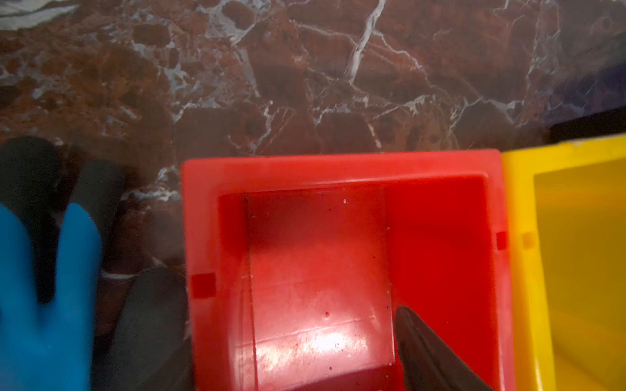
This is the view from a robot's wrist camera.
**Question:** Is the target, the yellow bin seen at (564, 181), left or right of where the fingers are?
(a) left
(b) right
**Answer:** b

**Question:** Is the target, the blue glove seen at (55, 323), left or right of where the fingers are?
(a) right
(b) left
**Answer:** b

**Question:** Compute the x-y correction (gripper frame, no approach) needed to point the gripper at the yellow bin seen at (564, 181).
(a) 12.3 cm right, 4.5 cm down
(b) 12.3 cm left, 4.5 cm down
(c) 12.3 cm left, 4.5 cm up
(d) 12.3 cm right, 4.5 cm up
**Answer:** d

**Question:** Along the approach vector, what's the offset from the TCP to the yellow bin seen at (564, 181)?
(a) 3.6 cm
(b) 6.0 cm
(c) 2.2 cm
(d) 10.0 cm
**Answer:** a

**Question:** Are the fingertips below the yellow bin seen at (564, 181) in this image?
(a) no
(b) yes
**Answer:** b

